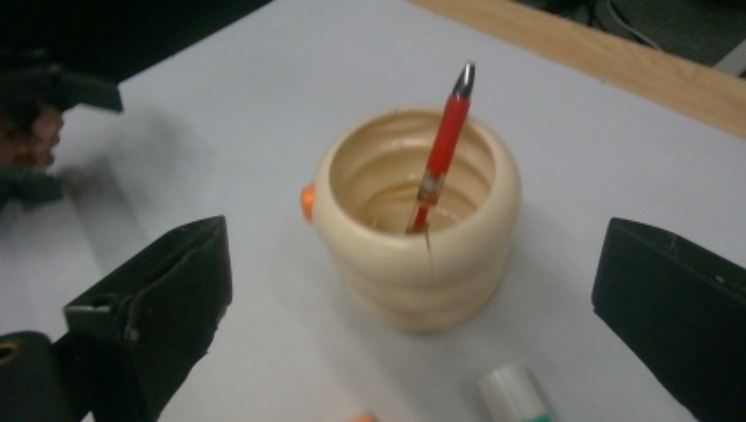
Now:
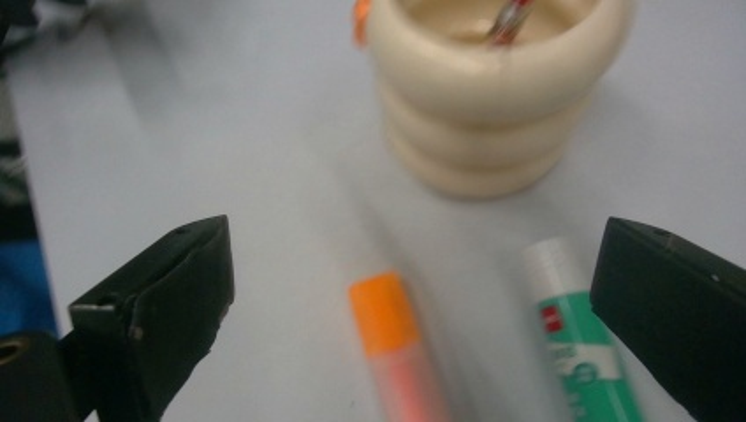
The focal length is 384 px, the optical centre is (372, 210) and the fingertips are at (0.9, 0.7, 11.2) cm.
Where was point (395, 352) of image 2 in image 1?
out of view
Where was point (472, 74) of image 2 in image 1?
[403, 249]
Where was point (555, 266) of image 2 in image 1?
[510, 394]
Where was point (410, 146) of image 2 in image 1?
[366, 298]
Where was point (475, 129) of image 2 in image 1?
[417, 288]
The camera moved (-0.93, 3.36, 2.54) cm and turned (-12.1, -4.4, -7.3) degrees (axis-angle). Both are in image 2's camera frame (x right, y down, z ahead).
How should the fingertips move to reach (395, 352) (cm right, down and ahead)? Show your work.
Match in image 1: out of view, so can't triangulate
Estimated depth ≈ 17.1 cm
Right of the camera = (x − centre x) × depth / focal length = (395 − 372) × 17.1 / 384 = 1.0 cm
Down from the camera = (y − centre y) × depth / focal length = (352 − 210) × 17.1 / 384 = 6.3 cm
Offset = (right, down, depth) − fingertips = (1.0, 6.3, 17.1) − (0.9, 0.7, 11.2) = (0.1, 5.6, 5.9) cm
Between the fingers? no
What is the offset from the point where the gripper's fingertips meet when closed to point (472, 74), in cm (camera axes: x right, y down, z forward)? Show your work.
Match in image 1: (403, 249)
Lens distortion: small
Corrected for the turn = (403, 249) rotated by (12.1, 4.4, 7.3) degrees = (433, 173)
Parallax in y = 173 − 74 = 99 px
Pixels from centre = 173 − 210 = -37 px
Depth = (focal length × move down − pixels from centre × move ahead) / parallax = (384 × 3.36 − (-37) × 2.54) / 99 = (1290.24 − (-93.98)) / 99 = 1384.22 / 99 = 14.0 cm
Right of the camera = (x − centre x) × depth / focal length = (472 − 372) × 14.0 / 384 = 3.6 cm
Down from the camera = (y − centre y) × depth / focal length = (74 − 210) × 14.0 / 384 = -5.0 cm
Offset = (right, down, depth) − fingertips = (3.6, -5.0, 14.0) − (0.9, 0.7, 11.2) = (2.7, -5.7, 2.8) cm
Between the fingers? no
